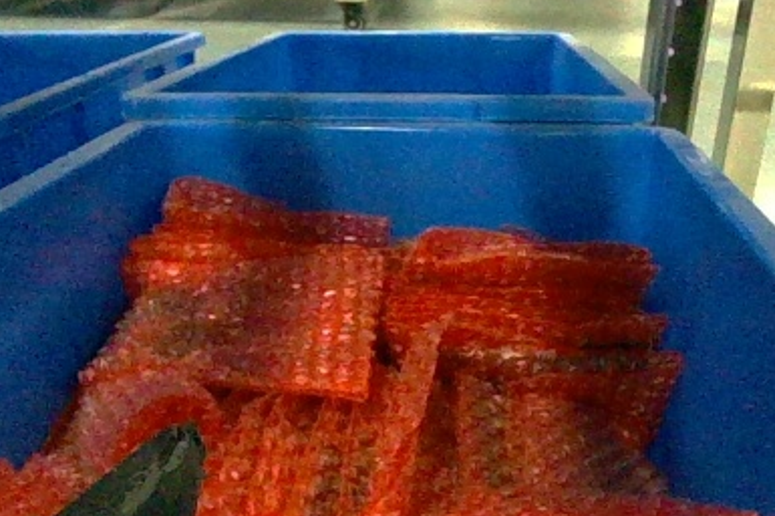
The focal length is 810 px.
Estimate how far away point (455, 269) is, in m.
0.440
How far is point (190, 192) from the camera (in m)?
0.493
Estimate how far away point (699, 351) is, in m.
0.388
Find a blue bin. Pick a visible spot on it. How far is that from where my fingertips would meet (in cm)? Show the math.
Where the fingertips would meet: pixel (518, 448), depth ~ 10.1 cm
Blue bin: pixel (524, 77), depth ~ 96.7 cm
Forward = object depth - fingertip depth = 96.7 - 10.1 = 86.6 cm
Right of the fingertips ~ 8.4 cm
Down from the fingertips ~ -24.8 cm
Straight-line distance = sqrt(forward**2 + right**2 + down**2) = sqrt(86.6**2 + 8.4**2 + (-24.8)**2) = 90.5 cm
